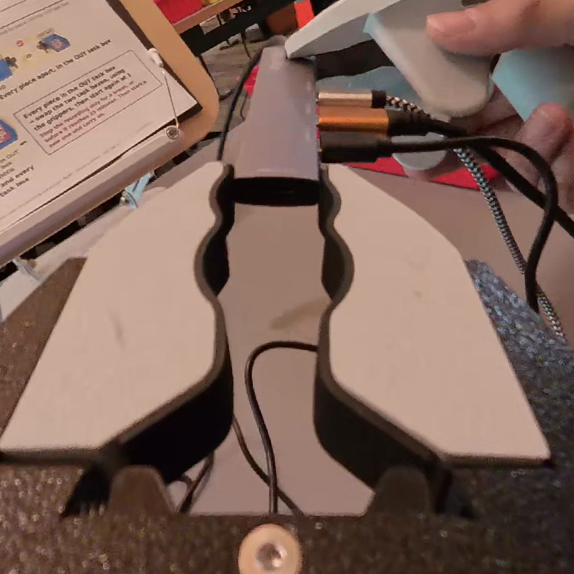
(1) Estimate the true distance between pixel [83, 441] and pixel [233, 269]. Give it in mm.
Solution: About 366 mm apart.
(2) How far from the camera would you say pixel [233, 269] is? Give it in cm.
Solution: About 43.0 cm from the camera.
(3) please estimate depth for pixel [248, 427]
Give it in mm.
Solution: It's roughly 300 mm from the lens.
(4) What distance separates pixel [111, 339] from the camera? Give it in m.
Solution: Maybe 0.078 m.
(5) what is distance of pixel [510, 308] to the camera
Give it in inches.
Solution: Somewhere near 3.4 in.
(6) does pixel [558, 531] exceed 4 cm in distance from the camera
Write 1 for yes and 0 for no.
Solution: 1
